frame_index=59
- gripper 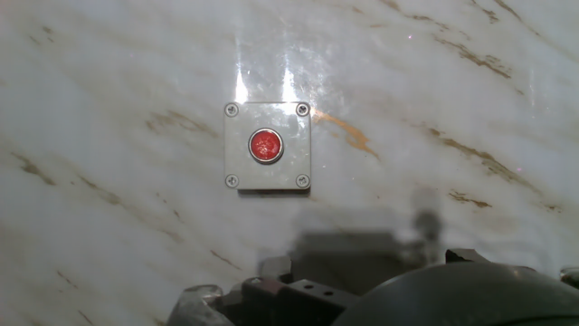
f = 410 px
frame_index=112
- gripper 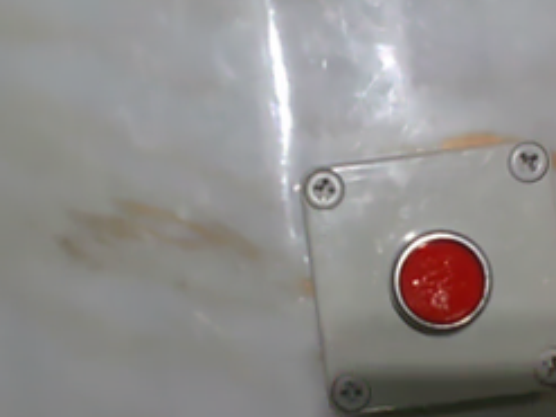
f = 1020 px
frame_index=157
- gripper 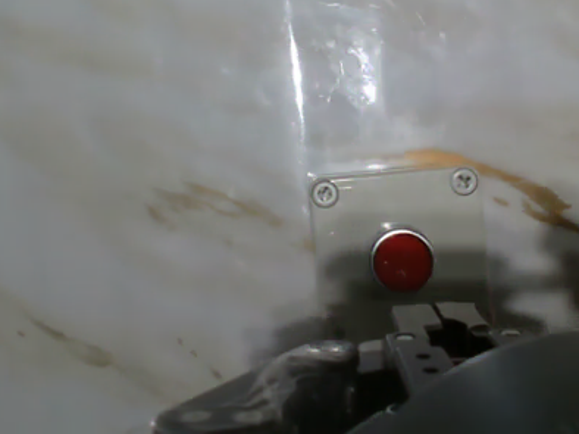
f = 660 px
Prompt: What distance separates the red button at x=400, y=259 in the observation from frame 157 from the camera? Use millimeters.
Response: 275 mm

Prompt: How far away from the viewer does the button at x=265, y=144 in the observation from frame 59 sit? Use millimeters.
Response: 336 mm

